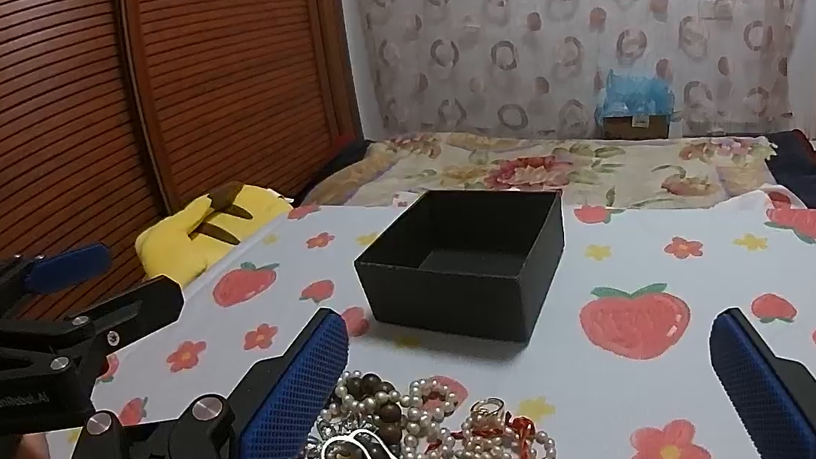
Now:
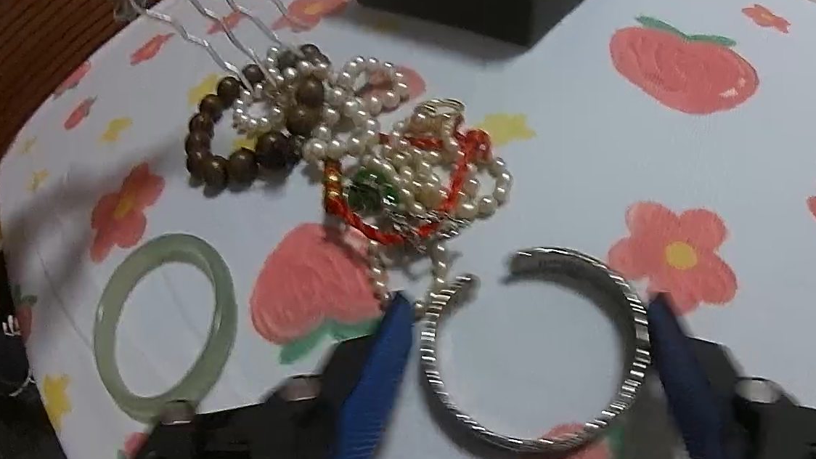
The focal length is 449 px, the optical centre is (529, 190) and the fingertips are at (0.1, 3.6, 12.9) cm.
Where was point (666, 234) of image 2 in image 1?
[658, 444]
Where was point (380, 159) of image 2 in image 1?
[467, 452]
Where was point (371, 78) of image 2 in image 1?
[423, 391]
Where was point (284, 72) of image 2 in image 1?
[362, 400]
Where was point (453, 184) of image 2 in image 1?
[522, 457]
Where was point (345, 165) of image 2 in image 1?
out of view
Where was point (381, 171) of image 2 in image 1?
out of view
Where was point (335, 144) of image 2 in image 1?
[429, 453]
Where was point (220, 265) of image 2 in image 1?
out of view
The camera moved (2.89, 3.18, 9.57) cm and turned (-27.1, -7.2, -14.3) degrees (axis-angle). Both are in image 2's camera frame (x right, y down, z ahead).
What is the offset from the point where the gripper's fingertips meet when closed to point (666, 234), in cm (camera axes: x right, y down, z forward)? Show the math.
Same point in image 1: (658, 444)
Lens distortion: too large to triangulate
Depth ≈ 14.6 cm
Right of the camera ≈ 4.7 cm
Down from the camera ≈ 1.5 cm
Offset = (right, down, depth) - fingertips = (4.7, 1.5, 14.6) - (0.1, 3.6, 12.9) = (4.6, -2.1, 1.7) cm
If I closed now, would that point be between the fingertips? no
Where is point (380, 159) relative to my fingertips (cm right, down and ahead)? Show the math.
Same point in image 1: (467, 452)
Lens distortion: too large to triangulate
Depth ≈ 15.2 cm
Right of the camera ≈ -5.2 cm
Down from the camera ≈ -1.1 cm
Offset = (right, down, depth) - fingertips = (-5.2, -1.1, 15.2) - (0.1, 3.6, 12.9) = (-5.3, -4.7, 2.3) cm
If I closed now, would that point be between the fingertips? no
